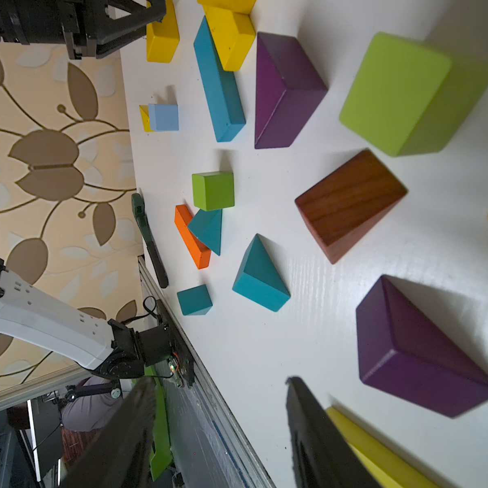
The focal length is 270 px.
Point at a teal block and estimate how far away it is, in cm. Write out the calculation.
Location: (205, 226)
Edges: (191, 231), (221, 232)
Apparent span = sqrt((221 - 191)^2 + (232 - 231)^2) = 30 px
Physical span ≈ 3.3 cm
Distance from the camera = focal length * physical span / apparent span = 270 * 3.3 / 30 = 29.7 cm
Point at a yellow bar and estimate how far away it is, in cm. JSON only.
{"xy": [232, 29], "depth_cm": 18.8}
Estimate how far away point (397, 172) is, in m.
0.12
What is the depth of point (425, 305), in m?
0.12
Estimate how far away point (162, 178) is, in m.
0.44
